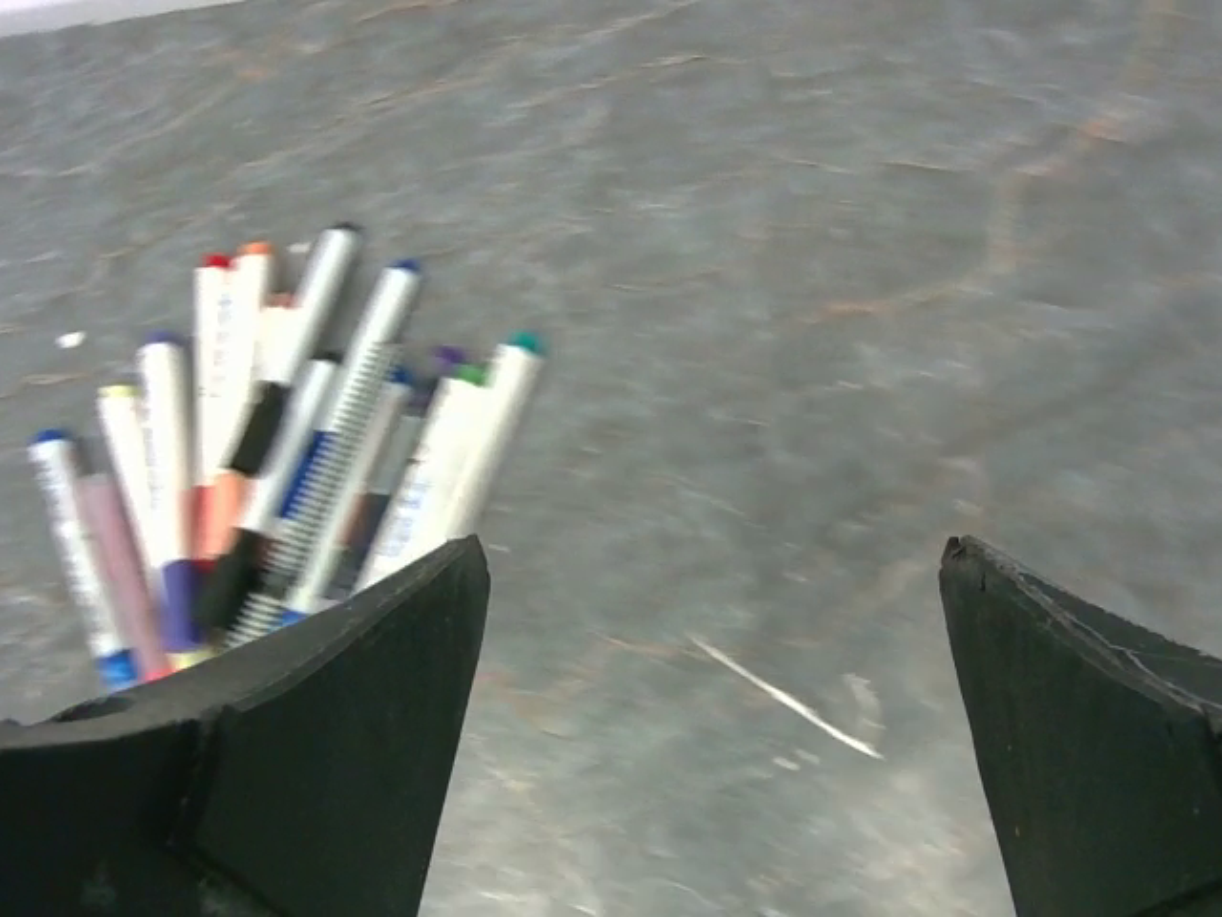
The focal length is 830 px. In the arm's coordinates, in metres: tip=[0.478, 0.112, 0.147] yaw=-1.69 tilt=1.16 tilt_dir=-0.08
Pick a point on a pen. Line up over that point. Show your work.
Pen: at (54, 459)
Spot straight below the gripper: (749, 615)
Offset right in the image ≈ -0.256 m
Offset up in the image ≈ 0.057 m
Image right, in the arm's axes = (cos(yaw), sin(yaw)) = (cos(-1.69), sin(-1.69)) = (-0.119, -0.993)
Image up, in the arm's axes = (-sin(yaw), cos(yaw)) = (0.993, -0.119)
Move = offset right * image right + offset up * image up = -0.256 * (-0.119, -0.993) + 0.057 * (0.993, -0.119) = (0.087, 0.247) m
Target = tip + move = (0.478, 0.112) + (0.087, 0.247) = (0.565, 0.359) m
Length of the move = sqrt(0.087^2 + 0.247^2) = 0.262 m
Lined up before moving (within 0.02 m)? 0.262 >= 0.02, so no
